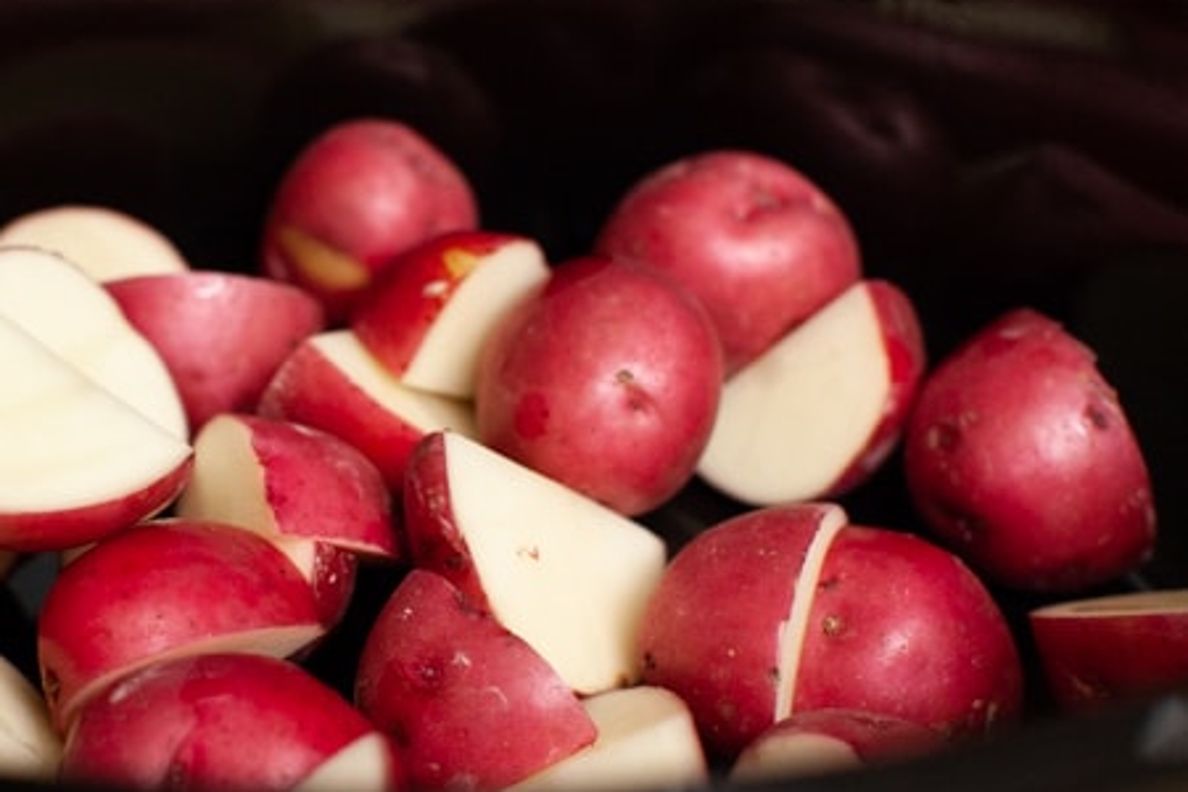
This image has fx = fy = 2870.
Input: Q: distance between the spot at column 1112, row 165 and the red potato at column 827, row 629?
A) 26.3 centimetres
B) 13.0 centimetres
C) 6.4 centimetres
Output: B
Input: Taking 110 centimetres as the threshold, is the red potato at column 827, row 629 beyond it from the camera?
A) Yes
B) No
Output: B
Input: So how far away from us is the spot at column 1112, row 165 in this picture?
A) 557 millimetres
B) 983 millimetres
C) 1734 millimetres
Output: A
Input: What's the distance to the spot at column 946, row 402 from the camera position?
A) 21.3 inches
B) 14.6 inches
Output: A
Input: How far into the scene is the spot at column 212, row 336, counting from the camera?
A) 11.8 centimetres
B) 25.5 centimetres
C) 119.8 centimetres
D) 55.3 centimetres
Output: D
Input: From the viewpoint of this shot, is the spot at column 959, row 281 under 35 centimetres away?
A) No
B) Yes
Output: A
